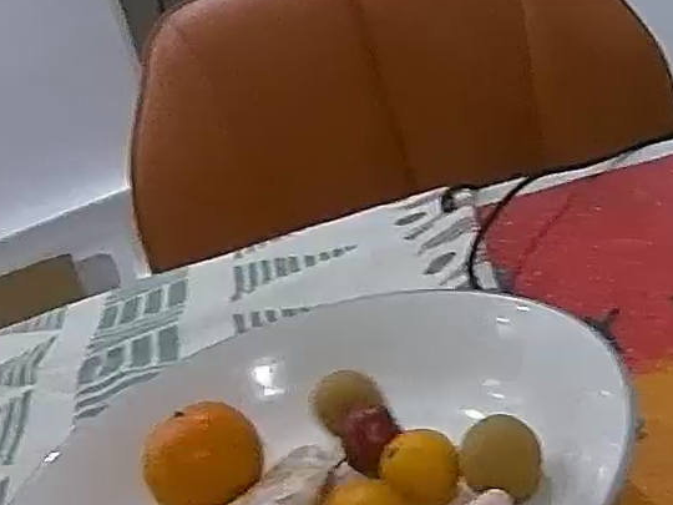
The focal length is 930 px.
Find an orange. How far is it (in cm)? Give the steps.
Position in the image: (203, 453)
Opposite edges: (146, 485), (256, 430)
Size in the image = √((256 − 146)² + (485 − 430)²) = 123 px
Real size ≈ 4.4 cm
Distance = focal length × real size ÷ size in the image = 930 × 4.4 ÷ 123 = 33.3 cm
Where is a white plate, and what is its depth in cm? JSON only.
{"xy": [446, 357], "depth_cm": 33.5}
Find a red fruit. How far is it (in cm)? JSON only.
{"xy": [363, 435], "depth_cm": 30.9}
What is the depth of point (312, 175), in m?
0.804
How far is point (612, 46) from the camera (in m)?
0.770
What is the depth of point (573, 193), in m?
0.531
